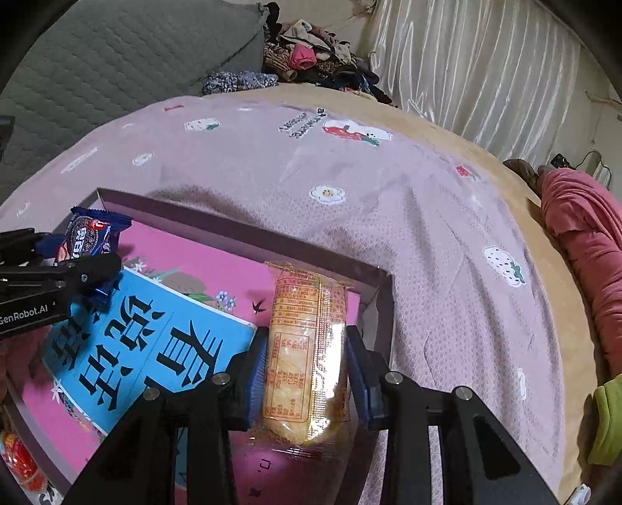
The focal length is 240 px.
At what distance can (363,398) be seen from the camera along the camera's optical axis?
71 millimetres

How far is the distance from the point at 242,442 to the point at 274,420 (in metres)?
0.040

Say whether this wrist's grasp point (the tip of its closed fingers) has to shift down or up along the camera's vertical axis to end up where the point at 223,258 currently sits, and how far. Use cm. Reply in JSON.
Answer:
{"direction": "up", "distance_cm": 4.6}

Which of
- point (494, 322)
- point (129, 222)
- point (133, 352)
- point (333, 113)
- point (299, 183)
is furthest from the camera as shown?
point (333, 113)

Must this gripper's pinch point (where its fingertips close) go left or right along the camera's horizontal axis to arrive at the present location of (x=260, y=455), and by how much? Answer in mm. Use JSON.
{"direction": "left", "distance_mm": 26}

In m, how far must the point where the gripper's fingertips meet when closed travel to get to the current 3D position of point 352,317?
0.039

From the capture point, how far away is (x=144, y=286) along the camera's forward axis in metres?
0.148

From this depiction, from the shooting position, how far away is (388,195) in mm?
252

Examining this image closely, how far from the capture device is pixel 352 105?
0.729 m

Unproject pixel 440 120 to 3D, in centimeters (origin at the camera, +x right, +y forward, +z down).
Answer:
(118.3, 158.1, -135.8)

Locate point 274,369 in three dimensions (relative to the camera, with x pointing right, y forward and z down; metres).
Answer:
(-0.015, 0.097, 0.042)

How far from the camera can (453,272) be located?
19.5 cm

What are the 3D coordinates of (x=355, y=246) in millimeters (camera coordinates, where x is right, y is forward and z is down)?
(38, 191, -21)

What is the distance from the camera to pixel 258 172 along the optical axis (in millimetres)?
247

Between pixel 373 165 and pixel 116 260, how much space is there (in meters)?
0.324

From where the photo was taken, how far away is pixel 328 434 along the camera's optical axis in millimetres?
82

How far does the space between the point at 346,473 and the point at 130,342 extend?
15.1 centimetres

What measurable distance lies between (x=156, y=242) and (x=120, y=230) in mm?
38

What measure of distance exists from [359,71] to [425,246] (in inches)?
65.34

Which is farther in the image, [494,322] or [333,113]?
[333,113]

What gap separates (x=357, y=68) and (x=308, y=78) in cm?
36.8

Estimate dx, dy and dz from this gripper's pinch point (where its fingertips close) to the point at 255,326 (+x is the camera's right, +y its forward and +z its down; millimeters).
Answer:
(-34, 17, -2)

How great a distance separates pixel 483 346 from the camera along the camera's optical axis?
151 mm

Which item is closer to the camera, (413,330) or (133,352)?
(133,352)

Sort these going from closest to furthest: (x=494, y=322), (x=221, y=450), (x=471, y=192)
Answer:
(x=221, y=450)
(x=494, y=322)
(x=471, y=192)

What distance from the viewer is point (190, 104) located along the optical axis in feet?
1.517

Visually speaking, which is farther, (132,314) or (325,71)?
(325,71)
